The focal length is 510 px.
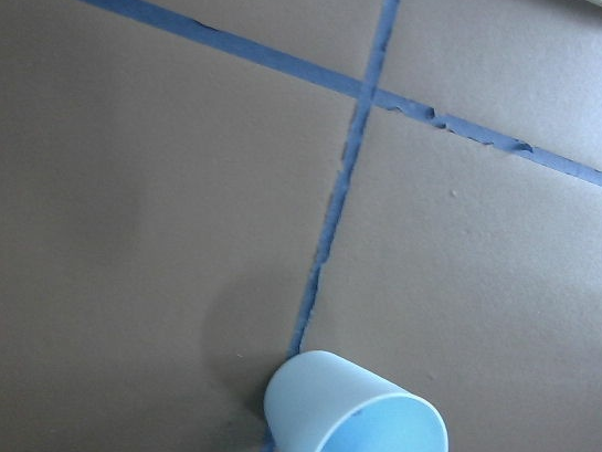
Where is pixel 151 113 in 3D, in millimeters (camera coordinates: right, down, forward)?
(-72, -54, 249)

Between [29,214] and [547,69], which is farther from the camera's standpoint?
[547,69]

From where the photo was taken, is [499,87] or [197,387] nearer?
[197,387]

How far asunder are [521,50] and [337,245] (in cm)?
17.6

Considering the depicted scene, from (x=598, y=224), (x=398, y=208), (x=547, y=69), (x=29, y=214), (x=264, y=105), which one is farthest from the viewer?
(x=598, y=224)

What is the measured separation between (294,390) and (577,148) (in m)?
0.264

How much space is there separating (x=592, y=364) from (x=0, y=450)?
41.5cm

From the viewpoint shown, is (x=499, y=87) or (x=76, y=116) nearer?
(x=76, y=116)

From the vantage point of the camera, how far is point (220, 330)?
0.279 meters

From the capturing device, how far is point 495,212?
1.132 ft

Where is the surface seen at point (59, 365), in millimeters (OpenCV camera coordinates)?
(-118, 68, 248)

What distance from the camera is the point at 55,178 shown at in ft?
0.777

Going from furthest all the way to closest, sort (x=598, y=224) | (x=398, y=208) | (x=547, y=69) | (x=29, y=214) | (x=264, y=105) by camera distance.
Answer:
1. (x=598, y=224)
2. (x=547, y=69)
3. (x=398, y=208)
4. (x=264, y=105)
5. (x=29, y=214)

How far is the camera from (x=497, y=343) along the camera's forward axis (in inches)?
14.33

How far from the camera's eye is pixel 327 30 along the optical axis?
0.914 feet

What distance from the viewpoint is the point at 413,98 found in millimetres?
306

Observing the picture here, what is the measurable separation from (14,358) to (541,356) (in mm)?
350

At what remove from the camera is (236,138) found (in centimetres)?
26.8

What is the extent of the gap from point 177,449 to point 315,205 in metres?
0.155

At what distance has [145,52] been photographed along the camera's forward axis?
0.244 m

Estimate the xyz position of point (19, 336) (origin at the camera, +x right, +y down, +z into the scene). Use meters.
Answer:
(-0.133, 0.052, 0.240)

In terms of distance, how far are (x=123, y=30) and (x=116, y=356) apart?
15.8 centimetres

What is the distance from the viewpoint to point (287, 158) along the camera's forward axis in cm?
28.0
